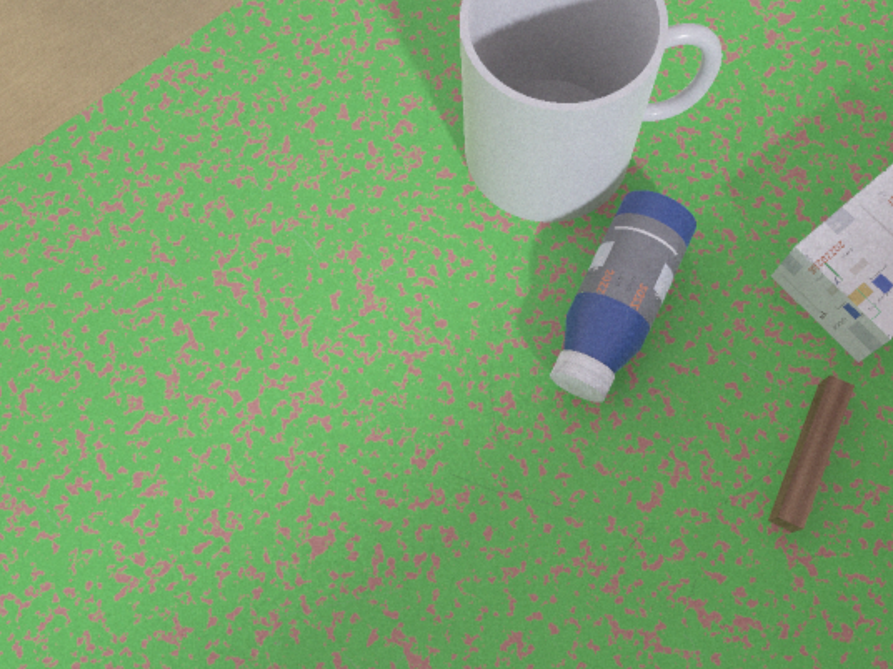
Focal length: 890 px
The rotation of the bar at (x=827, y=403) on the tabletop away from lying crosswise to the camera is 63 deg.
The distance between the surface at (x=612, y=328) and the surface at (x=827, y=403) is 118mm.
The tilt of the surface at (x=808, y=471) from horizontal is 0 deg.
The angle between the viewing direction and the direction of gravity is 18 deg.
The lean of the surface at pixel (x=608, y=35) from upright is 0 deg.
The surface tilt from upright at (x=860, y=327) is 0 deg.
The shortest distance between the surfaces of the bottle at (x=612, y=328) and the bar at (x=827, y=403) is 93mm.
